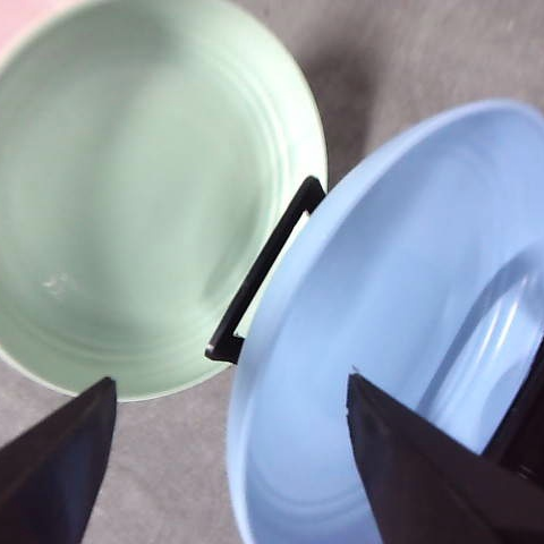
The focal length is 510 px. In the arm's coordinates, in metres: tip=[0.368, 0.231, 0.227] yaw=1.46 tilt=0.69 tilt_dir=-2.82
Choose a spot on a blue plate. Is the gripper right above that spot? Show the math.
Blue plate: pixel (417, 282)
Going straight down, the gripper lands at: (253, 394)
Offset right in the picture ≈ 0.048 m
Offset up in the picture ≈ 0.049 m
Picture right, in the arm's axes = (cos(yaw), sin(yaw)) = (cos(1.46), sin(1.46)) = (0.111, 0.994)
Picture up, in the arm's axes = (-sin(yaw), cos(yaw)) = (-0.994, 0.111)
Move = offset right × picture right + offset up × picture up = 0.048 × (0.111, 0.994) + 0.049 × (-0.994, 0.111) = (-0.043, 0.053) m
Goal = tip + move = (0.368, 0.231) + (-0.043, 0.053) = (0.325, 0.284) m
Length of the move = √((-0.043)² + 0.053²) = 0.068 m
Lined up (within 0.02 m)? 0.068 ≥ 0.02, so no
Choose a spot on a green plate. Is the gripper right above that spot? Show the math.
Green plate: pixel (135, 147)
Going straight down, the gripper lands at: (253, 394)
Offset right in the picture ≈ -0.079 m
Offset up in the picture ≈ 0.120 m
Picture right, in the arm's axes = (cos(yaw), sin(yaw)) = (cos(1.46), sin(1.46)) = (0.111, 0.994)
Picture up, in the arm's axes = (-sin(yaw), cos(yaw)) = (-0.994, 0.111)
Move = offset right × picture right + offset up × picture up = -0.079 × (0.111, 0.994) + 0.120 × (-0.994, 0.111) = (-0.128, -0.065) m
Goal = tip + move = (0.368, 0.231) + (-0.128, -0.065) = (0.240, 0.166) m
Length of the move = √((-0.128)² + (-0.065)²) = 0.144 m
Lined up (within 0.02 m)? 0.144 ≥ 0.02, so no
